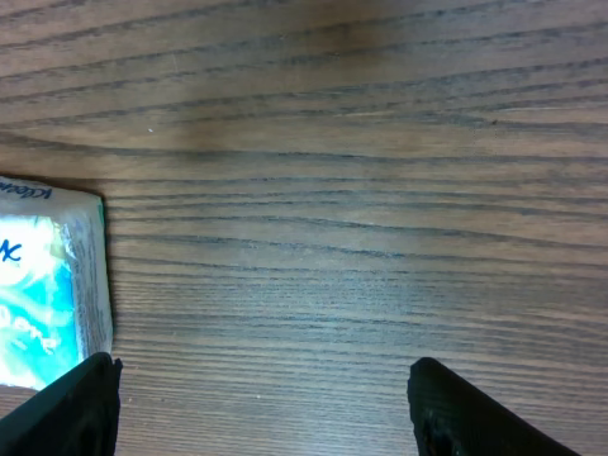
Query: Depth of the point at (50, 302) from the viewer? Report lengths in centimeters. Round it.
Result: Estimated at 12 centimeters.
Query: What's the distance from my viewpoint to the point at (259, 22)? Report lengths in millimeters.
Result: 105 millimeters.
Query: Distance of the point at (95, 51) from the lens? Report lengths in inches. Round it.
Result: I'd say 4 inches.
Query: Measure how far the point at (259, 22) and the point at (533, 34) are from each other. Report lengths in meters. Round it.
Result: Somewhere around 0.07 meters.
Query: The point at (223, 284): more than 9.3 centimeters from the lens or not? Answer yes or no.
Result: Yes.
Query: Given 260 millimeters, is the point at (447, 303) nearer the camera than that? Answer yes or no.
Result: Yes.
